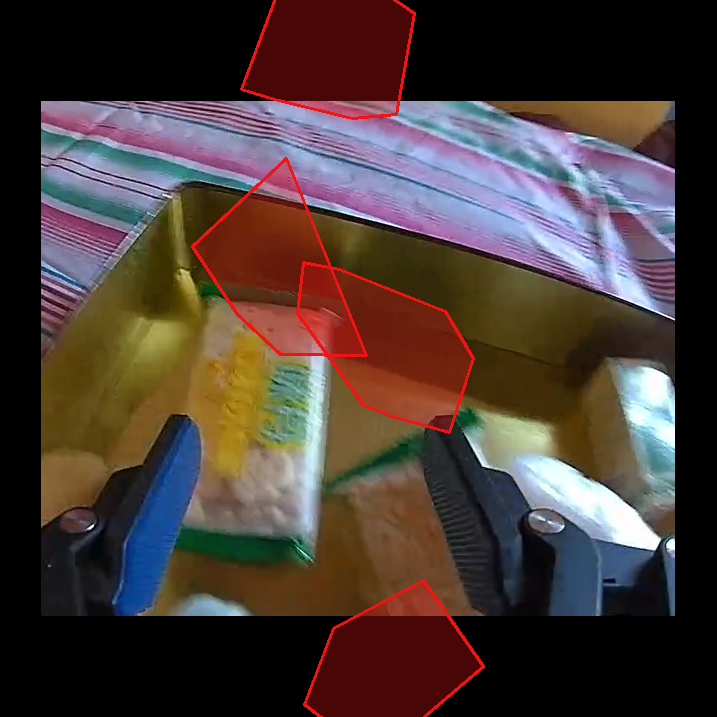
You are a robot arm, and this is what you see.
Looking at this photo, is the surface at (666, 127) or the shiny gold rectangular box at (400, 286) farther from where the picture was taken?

The surface at (666, 127).

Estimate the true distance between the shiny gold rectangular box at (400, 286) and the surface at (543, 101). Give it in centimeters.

73.8 centimeters.

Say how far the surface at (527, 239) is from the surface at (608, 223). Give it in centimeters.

8.4 centimeters.

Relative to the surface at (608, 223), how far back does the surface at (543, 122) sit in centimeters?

16.6 centimeters.

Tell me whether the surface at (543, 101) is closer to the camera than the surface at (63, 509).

No.

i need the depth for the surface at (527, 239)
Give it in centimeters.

27.8 centimeters.

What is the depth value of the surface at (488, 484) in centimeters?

9.2 centimeters.

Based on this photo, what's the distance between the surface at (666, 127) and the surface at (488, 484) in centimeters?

67.1 centimeters.

